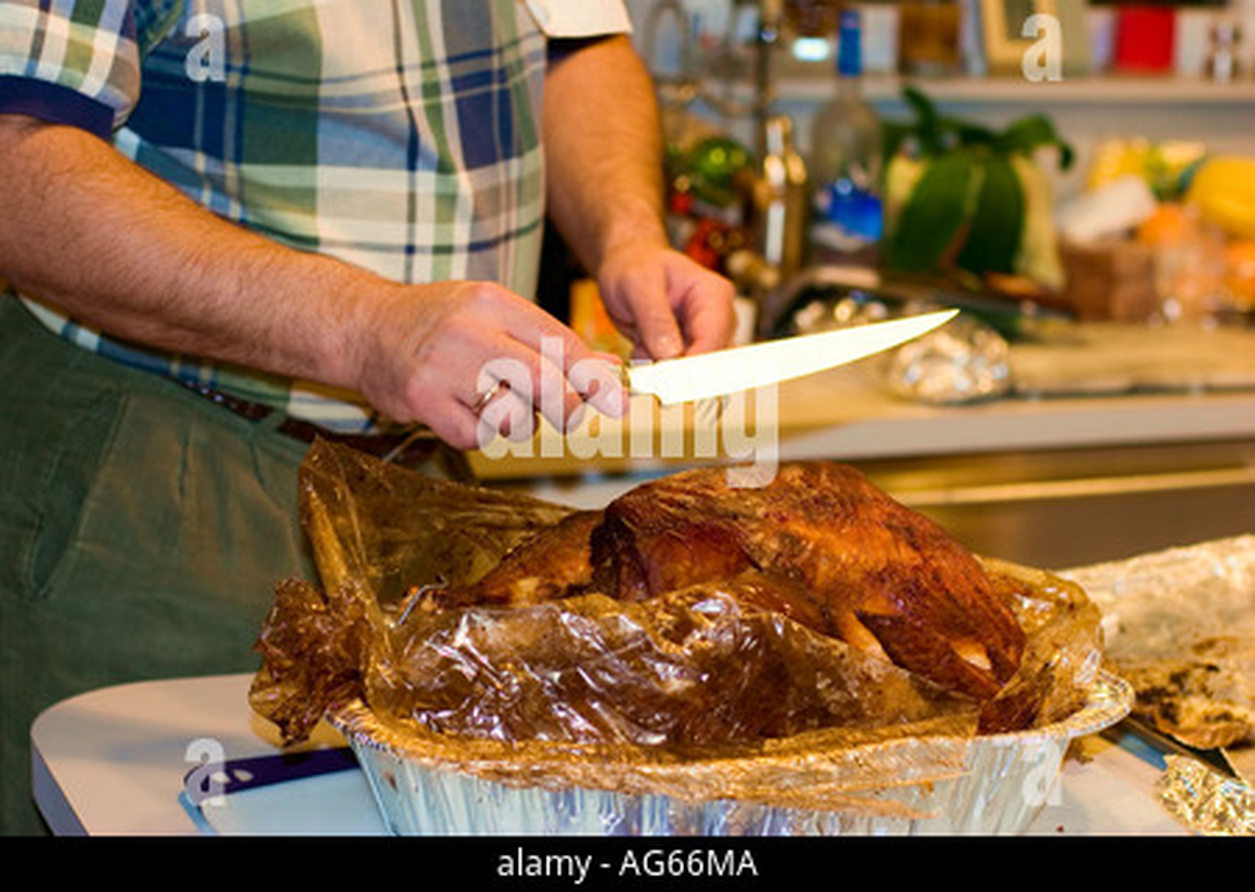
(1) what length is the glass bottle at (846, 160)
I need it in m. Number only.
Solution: 0.30
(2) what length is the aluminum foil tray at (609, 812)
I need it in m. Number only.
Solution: 0.39
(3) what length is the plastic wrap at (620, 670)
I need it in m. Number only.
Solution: 0.44
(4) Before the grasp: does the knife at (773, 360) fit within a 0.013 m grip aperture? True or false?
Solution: false
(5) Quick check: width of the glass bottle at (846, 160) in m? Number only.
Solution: 0.09
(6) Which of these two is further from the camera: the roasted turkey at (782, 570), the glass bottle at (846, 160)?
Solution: glass bottle
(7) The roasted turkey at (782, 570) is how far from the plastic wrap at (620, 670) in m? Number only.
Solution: 0.13
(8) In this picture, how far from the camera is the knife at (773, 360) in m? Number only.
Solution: 1.49
